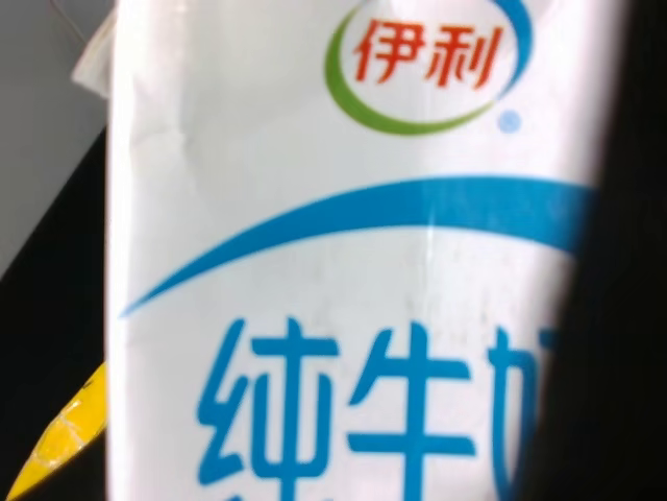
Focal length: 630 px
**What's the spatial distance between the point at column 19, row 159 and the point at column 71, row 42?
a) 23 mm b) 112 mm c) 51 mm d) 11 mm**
b) 112 mm

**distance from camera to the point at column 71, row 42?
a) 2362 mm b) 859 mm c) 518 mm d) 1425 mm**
c) 518 mm

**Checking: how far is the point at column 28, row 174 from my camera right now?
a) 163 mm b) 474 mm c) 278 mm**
b) 474 mm

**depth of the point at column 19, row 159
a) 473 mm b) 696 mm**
a) 473 mm

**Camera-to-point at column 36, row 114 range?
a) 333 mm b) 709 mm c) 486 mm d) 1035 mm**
c) 486 mm

